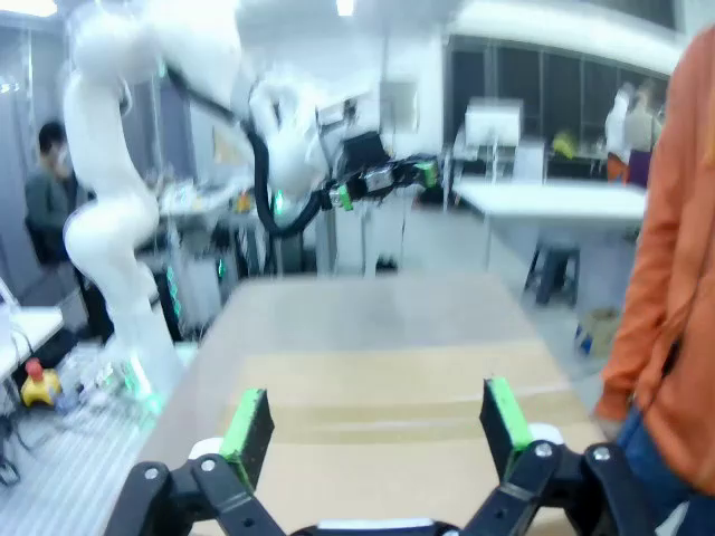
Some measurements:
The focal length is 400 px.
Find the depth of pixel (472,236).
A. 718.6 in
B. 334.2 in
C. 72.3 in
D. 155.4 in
D
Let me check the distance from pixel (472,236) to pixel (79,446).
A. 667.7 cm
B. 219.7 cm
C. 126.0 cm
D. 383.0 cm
D
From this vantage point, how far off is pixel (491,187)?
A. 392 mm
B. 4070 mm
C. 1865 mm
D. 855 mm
C
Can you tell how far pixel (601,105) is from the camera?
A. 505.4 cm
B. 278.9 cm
A
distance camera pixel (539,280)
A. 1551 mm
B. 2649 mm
B
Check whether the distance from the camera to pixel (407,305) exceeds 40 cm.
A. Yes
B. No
A
